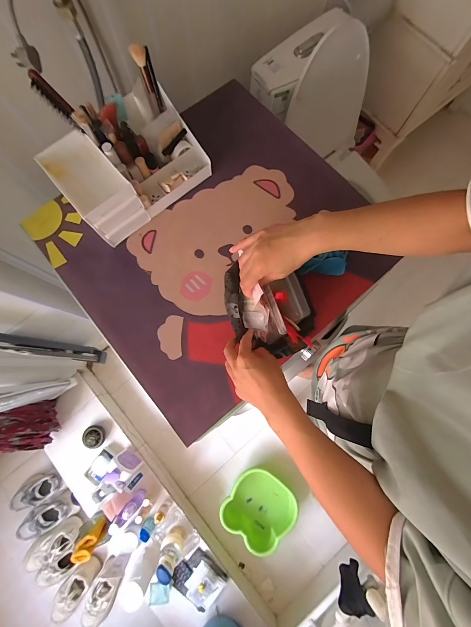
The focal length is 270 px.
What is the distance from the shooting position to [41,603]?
39.49 inches

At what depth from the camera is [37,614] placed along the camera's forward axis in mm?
984

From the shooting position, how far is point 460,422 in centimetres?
22.9

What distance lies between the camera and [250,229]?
55.0 centimetres

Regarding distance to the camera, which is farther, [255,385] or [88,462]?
[88,462]

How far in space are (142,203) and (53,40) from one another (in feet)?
1.186

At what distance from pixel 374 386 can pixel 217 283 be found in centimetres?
31.6

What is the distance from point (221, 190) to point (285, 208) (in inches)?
5.43

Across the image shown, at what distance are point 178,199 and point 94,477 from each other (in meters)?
1.055

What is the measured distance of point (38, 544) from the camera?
1.039 meters

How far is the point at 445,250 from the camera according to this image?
0.331 meters

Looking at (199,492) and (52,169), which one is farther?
(199,492)

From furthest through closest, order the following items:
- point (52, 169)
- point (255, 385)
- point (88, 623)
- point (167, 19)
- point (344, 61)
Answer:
point (88, 623) > point (344, 61) > point (167, 19) > point (52, 169) > point (255, 385)

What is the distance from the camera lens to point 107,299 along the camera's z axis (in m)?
0.522

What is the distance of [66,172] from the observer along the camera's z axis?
19.04 inches

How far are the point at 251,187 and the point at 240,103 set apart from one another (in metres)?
0.187

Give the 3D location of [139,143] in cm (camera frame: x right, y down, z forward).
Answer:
(-17.4, -30.7, 48.9)

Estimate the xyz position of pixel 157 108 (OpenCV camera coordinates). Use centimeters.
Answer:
(-14.9, -39.2, 51.7)

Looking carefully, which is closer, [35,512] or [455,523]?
[455,523]

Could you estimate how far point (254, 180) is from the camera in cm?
56.4

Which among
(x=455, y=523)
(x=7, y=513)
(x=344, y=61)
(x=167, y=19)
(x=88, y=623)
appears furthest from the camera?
(x=7, y=513)

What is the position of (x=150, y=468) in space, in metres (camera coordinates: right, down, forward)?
(-0.340, 0.617, 1.077)

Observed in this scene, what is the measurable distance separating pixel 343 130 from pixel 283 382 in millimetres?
1007
